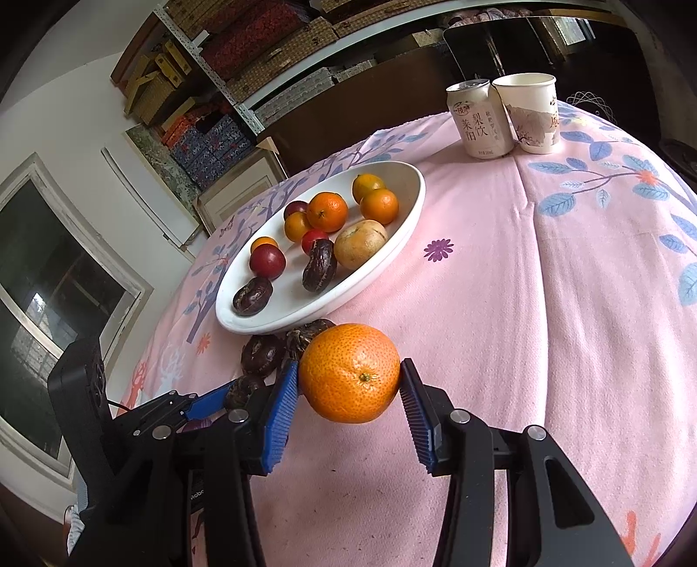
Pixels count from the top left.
[request] Quick one: depth of the drink can at pixel 478,120? Give it in centimeters. Reply in plain English.
[reply] 21.5cm, roughly.
[request] How far into the scene is the white paper cup at pixel 532,112, counting from the camera? Give it in centimeters. Reply in plain English.
[reply] Close to 17.0cm.
[request] What's the camera's distance to the spot at 480,136? Give it in centimeters. Reply in plain English.
[reply] Approximately 22.9cm.
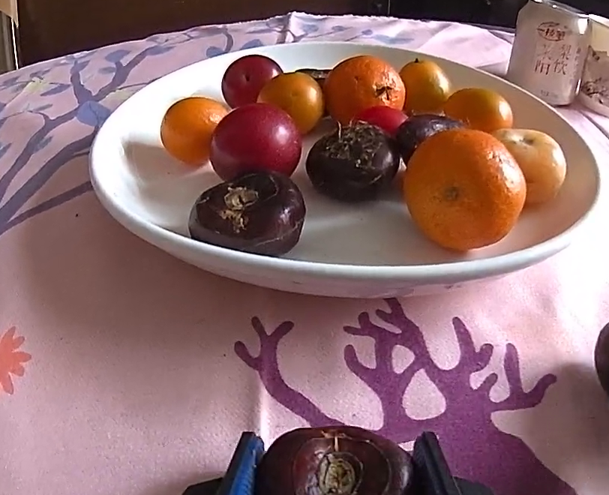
[request] Quick one: depth of the white plate at pixel 148,192? Give it in centimeters. Reply in plain English.
[reply] 20.9cm, roughly.
[request] How far into the scene is the spot at 293,480, counting from the camera? Give it in centimeters. Reply in plain English.
[reply] Close to 9.6cm.
[request] What's the camera's distance to the spot at 149,313? Give it in centimeters. Reply in plain English.
[reply] Approximately 16.5cm.
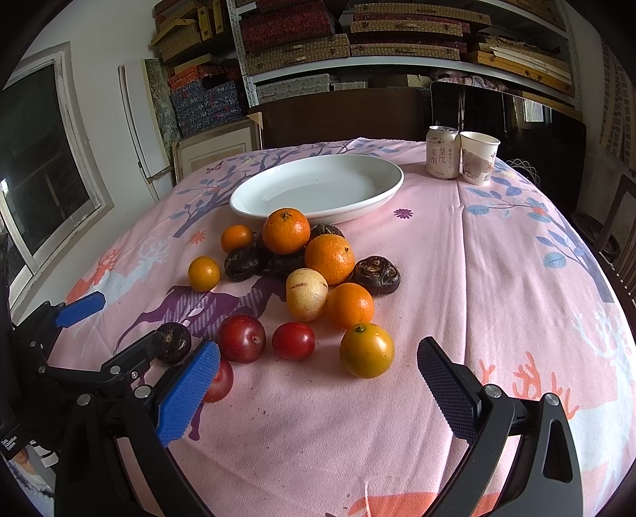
[request] Quick one: depth of the spot at 442,132? Give it in centimeters. Reply in plain English.
[reply] 32.2cm, roughly.
[request] How far into the scene is the spot at 291,268, counting from the camera? Give it in centimeters. Reply in plain English.
[reply] Close to 23.1cm.
[request] What's the camera's distance to the spot at 448,268? Give it in centimeters. Reply in plain English.
[reply] Approximately 22.0cm.
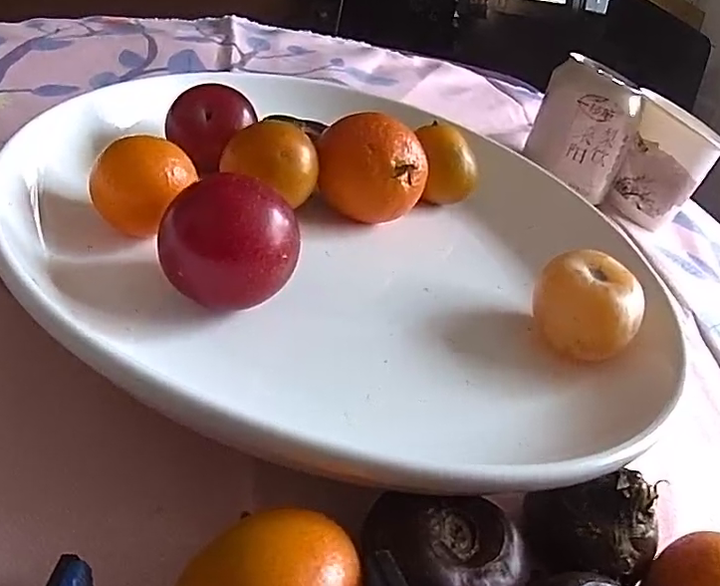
[request] Quick one: depth of the drink can at pixel 585,128? Give it in centimeters. Reply in plain English.
[reply] 36.4cm, roughly.
[request] How far into the scene is the white plate at pixel 331,451, counting from the camera? Give it in centimeters. Reply in plain English.
[reply] Close to 11.2cm.
[request] What's the camera's distance to the spot at 324,500? Give it in centimeters. Reply in plain English.
[reply] Approximately 14.9cm.
